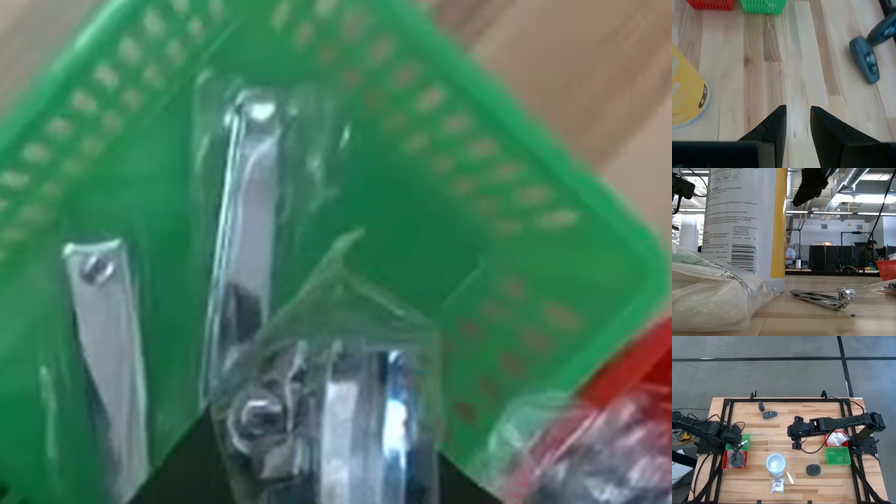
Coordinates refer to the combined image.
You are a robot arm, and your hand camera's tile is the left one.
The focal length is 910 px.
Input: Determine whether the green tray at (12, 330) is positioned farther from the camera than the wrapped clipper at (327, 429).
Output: Yes
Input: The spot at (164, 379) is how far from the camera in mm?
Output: 220
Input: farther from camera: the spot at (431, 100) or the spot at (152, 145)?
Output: spot at (152, 145)
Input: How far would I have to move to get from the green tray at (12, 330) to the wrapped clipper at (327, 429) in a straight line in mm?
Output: 166
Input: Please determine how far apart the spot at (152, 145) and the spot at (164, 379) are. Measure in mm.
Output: 57
